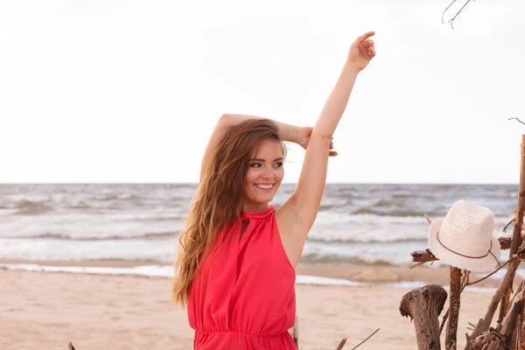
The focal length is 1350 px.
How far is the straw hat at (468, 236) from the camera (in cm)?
407.5
